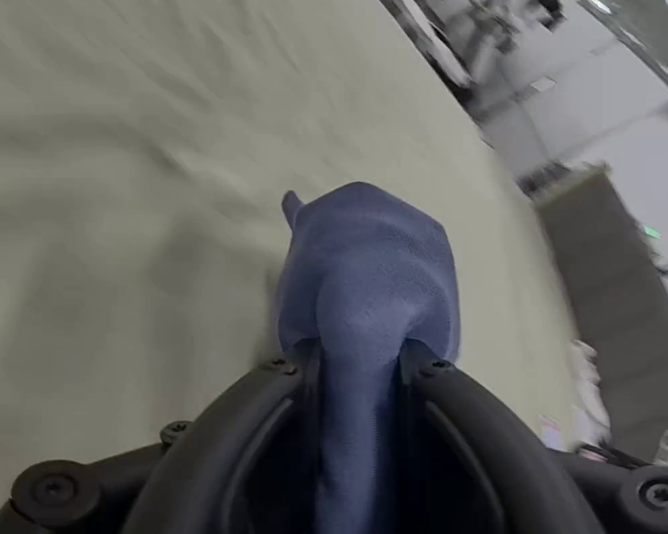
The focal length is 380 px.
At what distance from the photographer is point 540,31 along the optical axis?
10.672 ft

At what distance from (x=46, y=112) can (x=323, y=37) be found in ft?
1.354

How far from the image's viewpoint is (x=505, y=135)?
315.3 centimetres

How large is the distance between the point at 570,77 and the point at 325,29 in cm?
346.3

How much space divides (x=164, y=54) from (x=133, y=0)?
57mm

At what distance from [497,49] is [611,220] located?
6.100 feet

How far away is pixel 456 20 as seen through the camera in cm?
419.4

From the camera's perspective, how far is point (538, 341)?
28.82 inches

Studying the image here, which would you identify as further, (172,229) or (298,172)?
(298,172)

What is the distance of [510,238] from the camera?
0.884 meters

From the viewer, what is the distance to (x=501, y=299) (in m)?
0.628

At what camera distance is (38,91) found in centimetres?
15.5

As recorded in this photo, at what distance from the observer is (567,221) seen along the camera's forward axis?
4.217ft

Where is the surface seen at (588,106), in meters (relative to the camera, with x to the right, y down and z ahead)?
(2.159, -1.268, 2.548)

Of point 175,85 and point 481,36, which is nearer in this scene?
point 175,85

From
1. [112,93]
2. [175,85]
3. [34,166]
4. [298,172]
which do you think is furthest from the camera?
[298,172]

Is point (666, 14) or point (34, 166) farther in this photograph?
point (666, 14)

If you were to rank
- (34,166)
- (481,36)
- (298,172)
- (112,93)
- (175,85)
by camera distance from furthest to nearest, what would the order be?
(481,36) > (298,172) > (175,85) > (112,93) > (34,166)

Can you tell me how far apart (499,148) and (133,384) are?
356.1 cm

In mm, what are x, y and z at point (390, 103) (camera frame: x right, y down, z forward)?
(91, -263, 573)

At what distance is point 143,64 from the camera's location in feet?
0.714

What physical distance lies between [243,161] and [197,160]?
4.2 centimetres

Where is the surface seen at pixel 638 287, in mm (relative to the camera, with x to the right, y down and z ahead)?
(969, 124, 989)
